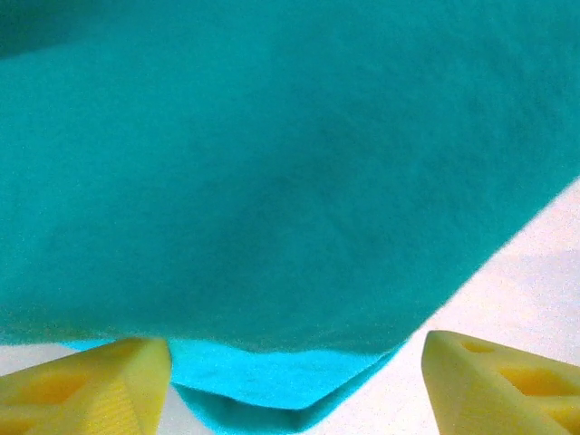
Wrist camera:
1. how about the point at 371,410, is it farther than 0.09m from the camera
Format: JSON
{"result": true}
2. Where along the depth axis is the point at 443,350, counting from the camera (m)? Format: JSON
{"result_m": 0.082}
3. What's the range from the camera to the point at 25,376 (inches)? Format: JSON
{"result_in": 2.7}
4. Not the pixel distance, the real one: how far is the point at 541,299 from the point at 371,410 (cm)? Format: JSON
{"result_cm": 19.1}
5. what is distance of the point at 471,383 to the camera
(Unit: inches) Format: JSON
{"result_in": 2.8}
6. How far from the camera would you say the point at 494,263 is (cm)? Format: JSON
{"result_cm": 27.2}
